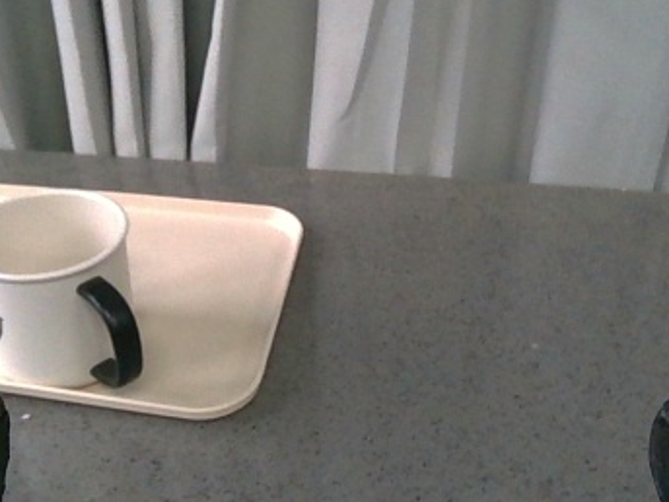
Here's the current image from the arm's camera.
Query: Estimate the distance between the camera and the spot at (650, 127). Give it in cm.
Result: 61.8
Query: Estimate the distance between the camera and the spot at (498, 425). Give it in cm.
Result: 43.2
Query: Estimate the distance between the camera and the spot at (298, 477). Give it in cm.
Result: 39.5
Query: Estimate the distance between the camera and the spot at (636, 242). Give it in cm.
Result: 60.2
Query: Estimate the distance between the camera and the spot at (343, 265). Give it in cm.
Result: 55.9
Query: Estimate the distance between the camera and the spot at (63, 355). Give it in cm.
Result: 42.1
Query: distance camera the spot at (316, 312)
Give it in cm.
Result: 51.1
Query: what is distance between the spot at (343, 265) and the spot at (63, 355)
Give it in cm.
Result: 21.4
